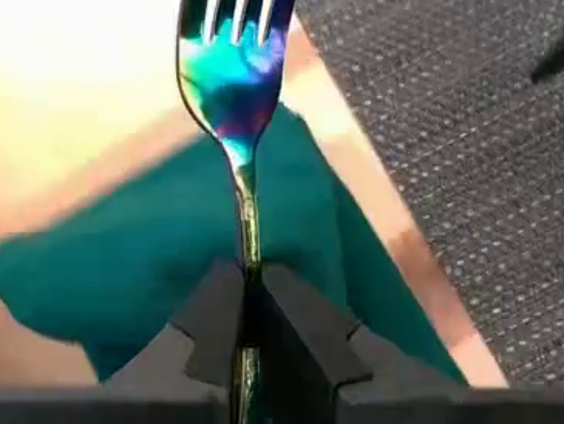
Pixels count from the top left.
[request] If you measured from the camera, would the iridescent fork seen at (x=235, y=65) or the surface at (x=183, y=112) be closer?
[reply] The iridescent fork seen at (x=235, y=65) sits closer.
[request] Which is at a greater distance from the camera, the surface at (x=533, y=19) or the surface at (x=207, y=64)?
[reply] The surface at (x=533, y=19) is the more distant one.
[request] What depth does the camera see the surface at (x=260, y=118) at? A rough figure will do.
[reply] 4 inches, roughly.
[request] Find the depth of the surface at (x=36, y=163). A rough figure will do.
[reply] Roughly 8 inches from the viewpoint.
[request] How far off is the surface at (x=10, y=166) from whoever took this picture? A rough figure will do.
[reply] 8 inches or so.
[request] What's the spatial distance between the surface at (x=533, y=19) and the iridescent fork seen at (x=235, y=65)? A rough figure will do.
[reply] I get 7 inches.
[request] Give the 3D distance separating the surface at (x=260, y=118) and the surface at (x=183, y=112). A rough figure will do.
[reply] Straight line: 4 inches.
